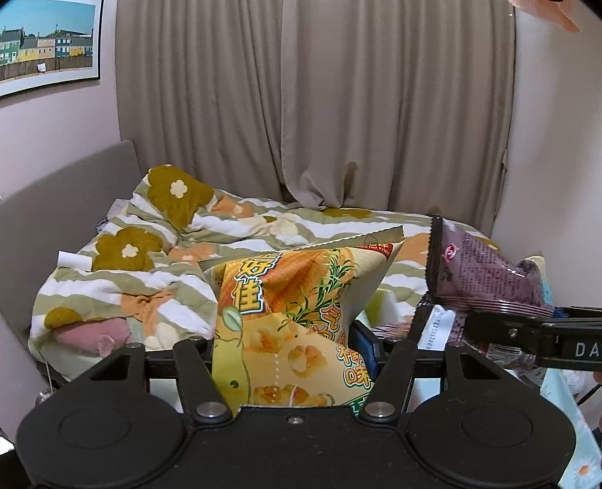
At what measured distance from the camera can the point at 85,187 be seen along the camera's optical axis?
96.4cm

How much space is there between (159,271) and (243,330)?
0.837 meters

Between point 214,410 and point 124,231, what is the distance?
1131mm

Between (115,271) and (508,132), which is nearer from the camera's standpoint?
(115,271)

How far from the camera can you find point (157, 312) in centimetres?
70.0

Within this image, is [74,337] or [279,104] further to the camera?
[279,104]

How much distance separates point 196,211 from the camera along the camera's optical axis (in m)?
1.122

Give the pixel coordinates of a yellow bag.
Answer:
[296, 321]

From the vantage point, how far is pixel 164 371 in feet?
0.293

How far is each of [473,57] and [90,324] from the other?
189.8cm

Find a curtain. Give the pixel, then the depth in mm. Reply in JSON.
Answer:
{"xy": [319, 104], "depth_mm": 1209}

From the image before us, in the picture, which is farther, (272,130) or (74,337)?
(272,130)

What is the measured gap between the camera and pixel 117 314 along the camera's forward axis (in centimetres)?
66.4

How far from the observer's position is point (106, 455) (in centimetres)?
3.4

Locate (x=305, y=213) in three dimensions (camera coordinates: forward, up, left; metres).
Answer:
(1.252, 0.136, -0.018)

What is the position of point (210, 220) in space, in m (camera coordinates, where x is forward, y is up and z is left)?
(1.111, 0.098, 0.364)

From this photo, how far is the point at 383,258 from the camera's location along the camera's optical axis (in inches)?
5.26

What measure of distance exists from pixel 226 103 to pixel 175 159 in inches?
16.56

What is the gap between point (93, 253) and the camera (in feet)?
2.666
